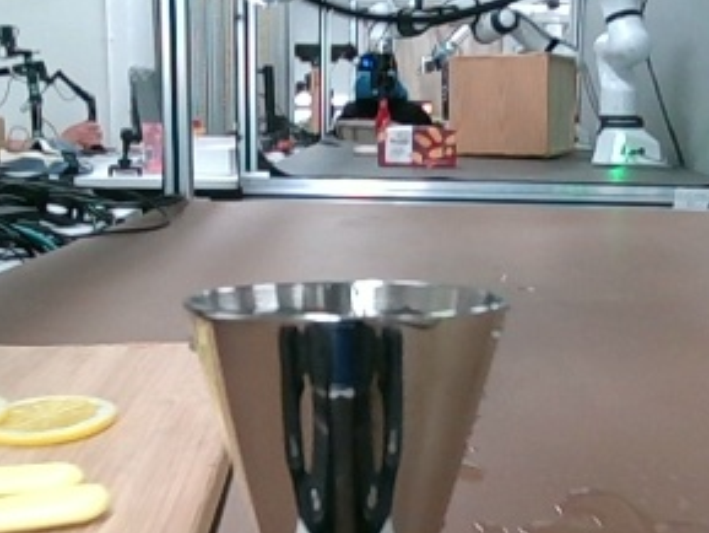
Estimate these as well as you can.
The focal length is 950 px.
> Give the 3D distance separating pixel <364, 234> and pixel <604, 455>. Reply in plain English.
About 0.813 m, straight-line.
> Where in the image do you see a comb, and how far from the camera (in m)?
I don't see the comb anywhere in the frame.
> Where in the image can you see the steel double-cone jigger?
<347, 448>
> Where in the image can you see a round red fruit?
I can't answer that: there isn't a round red fruit in the photo.
